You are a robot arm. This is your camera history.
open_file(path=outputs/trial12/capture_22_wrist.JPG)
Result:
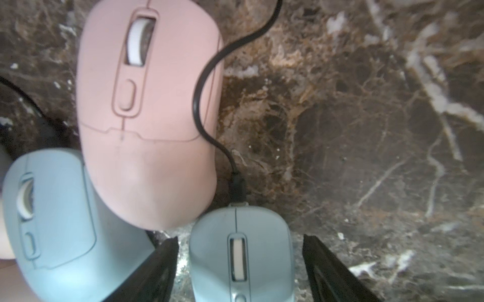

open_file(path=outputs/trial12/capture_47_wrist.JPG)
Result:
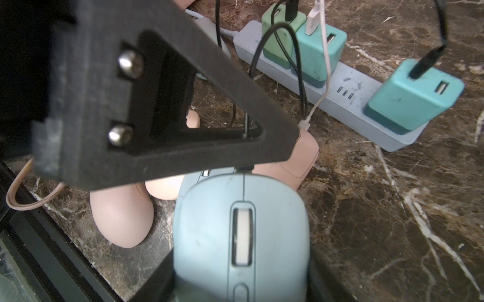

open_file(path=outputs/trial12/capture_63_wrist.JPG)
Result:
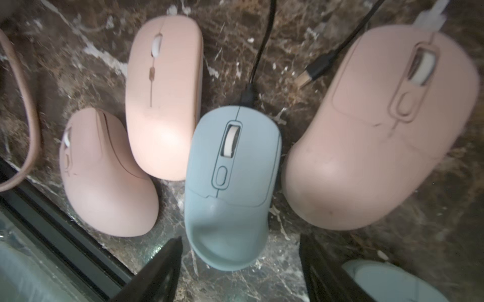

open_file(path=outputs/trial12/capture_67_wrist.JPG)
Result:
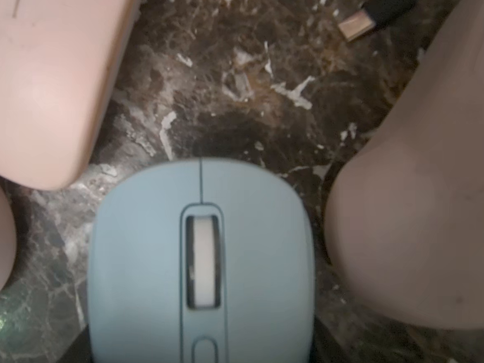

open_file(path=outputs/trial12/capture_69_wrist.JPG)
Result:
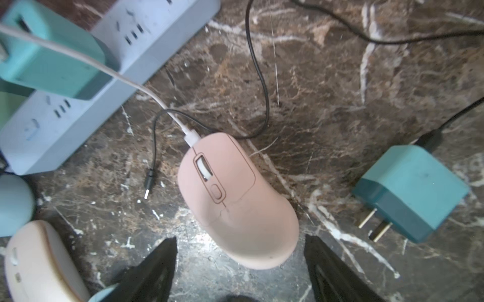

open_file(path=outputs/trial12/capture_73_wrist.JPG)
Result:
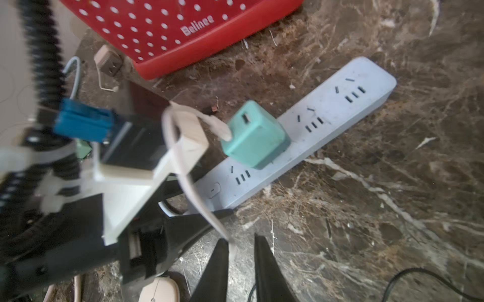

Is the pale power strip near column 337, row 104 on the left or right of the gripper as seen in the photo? right
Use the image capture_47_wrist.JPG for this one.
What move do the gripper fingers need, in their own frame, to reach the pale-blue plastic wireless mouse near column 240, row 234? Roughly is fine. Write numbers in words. zero centimetres to the left, three centimetres up, two centimetres back
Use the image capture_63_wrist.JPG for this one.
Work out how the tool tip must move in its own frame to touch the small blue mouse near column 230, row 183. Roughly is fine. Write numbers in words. one centimetre to the left, three centimetres up, one centimetre forward
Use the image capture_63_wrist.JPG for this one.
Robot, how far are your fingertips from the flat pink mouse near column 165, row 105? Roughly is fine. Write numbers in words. nine centimetres
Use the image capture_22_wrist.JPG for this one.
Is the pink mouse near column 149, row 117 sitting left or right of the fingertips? left
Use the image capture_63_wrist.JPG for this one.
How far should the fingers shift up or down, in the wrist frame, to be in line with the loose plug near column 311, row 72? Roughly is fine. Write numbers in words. eight centimetres up
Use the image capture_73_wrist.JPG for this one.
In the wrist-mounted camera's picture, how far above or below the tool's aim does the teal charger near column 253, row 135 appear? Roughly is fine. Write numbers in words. four centimetres up
